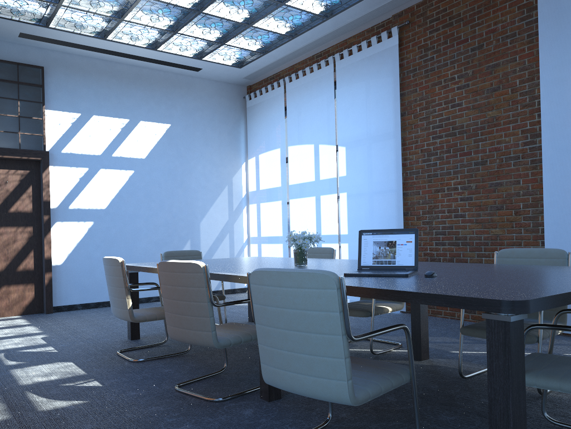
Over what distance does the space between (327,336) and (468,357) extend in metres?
2.61

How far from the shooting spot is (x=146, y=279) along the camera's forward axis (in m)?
8.37

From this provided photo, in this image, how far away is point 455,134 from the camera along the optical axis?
5916mm

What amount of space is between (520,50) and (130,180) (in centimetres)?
599

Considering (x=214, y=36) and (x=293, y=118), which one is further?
(x=293, y=118)

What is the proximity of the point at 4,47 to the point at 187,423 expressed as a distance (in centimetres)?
675

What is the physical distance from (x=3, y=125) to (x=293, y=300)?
672 cm

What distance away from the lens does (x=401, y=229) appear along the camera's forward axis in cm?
315

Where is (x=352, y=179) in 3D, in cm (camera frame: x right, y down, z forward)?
(98, -81, 724)

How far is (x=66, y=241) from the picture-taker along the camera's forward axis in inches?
300

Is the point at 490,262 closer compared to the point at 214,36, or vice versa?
the point at 490,262

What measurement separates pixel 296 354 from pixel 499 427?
844 millimetres

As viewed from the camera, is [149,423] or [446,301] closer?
[446,301]

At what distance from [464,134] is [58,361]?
4.94 metres

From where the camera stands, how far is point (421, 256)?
20.9 feet

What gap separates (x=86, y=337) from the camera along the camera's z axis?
217 inches

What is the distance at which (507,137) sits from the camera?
5398 millimetres

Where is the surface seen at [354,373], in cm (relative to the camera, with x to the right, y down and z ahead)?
(33, 66, 234)

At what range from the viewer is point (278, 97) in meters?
8.67

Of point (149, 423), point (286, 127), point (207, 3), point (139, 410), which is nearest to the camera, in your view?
point (149, 423)

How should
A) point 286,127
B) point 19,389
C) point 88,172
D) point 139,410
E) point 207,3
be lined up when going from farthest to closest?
1. point 286,127
2. point 88,172
3. point 207,3
4. point 19,389
5. point 139,410

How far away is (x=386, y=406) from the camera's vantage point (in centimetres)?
305

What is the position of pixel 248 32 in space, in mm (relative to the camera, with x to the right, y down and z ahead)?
(-536, -2910, 7146)
